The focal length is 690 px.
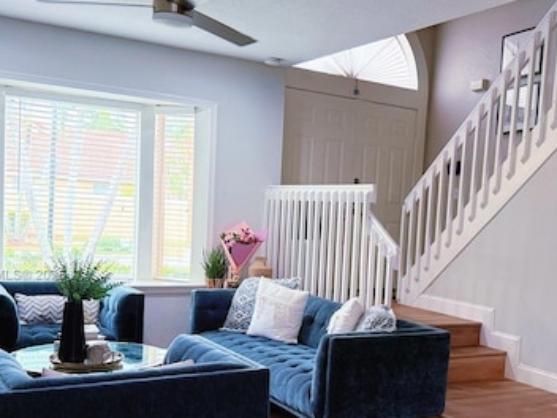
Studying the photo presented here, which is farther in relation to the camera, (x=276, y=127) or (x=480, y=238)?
(x=276, y=127)

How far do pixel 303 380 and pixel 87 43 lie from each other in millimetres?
3258

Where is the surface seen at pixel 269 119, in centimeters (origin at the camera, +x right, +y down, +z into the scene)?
(-6, -78, 626)

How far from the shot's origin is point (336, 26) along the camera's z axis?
4758mm

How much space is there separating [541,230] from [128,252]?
11.3 ft

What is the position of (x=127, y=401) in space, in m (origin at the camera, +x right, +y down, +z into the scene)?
(-0.53, 0.68, 2.46)

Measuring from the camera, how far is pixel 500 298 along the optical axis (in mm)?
5016

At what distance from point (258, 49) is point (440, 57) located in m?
2.32

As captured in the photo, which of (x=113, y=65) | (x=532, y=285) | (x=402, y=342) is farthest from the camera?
(x=113, y=65)

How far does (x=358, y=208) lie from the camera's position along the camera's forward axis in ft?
16.2

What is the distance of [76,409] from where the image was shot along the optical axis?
2.38 metres

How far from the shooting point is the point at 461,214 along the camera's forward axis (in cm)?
545

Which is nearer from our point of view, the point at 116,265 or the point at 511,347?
the point at 511,347

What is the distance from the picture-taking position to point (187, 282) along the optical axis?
6118mm

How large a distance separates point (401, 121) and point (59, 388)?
17.4 feet

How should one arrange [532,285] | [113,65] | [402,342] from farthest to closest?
[113,65], [532,285], [402,342]

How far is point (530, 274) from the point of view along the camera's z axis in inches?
189

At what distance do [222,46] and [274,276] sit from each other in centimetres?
194

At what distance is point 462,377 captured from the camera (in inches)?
187

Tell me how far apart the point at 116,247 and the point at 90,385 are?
3.69 meters

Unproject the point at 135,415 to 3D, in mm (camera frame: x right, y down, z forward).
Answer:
(-507, 738, 2474)

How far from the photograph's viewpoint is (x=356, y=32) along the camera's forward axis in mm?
4876

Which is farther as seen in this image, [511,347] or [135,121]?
[135,121]
